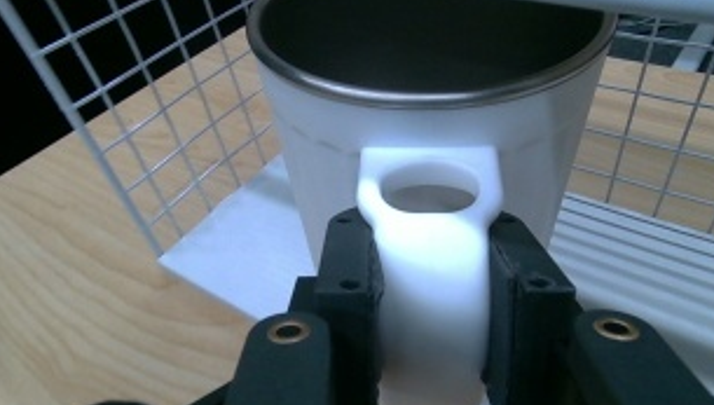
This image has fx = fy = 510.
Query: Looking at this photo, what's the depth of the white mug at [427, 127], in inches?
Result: 3.4 inches
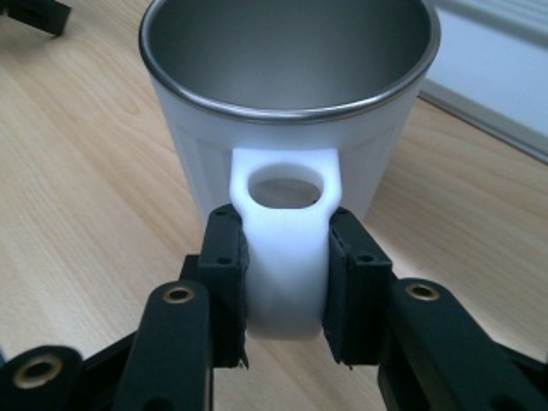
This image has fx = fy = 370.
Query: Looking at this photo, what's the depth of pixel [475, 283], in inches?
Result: 6.8 inches
